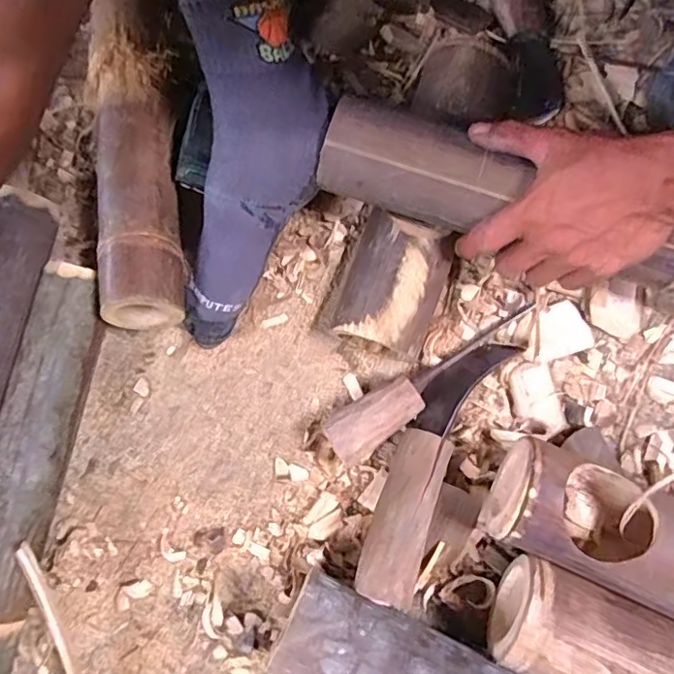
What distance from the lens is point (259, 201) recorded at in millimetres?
429

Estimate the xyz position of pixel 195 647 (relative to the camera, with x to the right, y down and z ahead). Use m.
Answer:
(-0.112, 0.247, 0.450)

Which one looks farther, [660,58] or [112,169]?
[660,58]

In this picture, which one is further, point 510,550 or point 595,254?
point 510,550

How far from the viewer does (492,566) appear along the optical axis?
1.455 ft

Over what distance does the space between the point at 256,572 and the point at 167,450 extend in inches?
4.95

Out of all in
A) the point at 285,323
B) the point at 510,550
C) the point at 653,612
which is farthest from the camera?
the point at 285,323

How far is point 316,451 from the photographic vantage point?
1.555 feet

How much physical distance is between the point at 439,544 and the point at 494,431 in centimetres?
10.3

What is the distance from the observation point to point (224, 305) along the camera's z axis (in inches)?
17.91

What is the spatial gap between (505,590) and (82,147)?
0.532 metres

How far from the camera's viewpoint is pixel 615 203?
374 millimetres

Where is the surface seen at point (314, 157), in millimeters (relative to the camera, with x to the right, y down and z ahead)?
(-17, -138, 431)

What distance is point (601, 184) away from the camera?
378 mm

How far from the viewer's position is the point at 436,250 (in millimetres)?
460

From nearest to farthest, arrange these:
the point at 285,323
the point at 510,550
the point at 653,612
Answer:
the point at 653,612, the point at 510,550, the point at 285,323

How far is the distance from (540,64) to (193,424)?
0.464m

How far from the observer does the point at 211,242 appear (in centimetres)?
44.1

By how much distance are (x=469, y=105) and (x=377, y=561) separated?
0.373 m

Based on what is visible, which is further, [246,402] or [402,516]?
[246,402]

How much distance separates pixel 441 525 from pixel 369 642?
0.112m

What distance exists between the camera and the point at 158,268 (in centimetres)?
44.3

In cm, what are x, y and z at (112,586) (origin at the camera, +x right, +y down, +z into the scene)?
(-18.3, 20.4, 46.5)
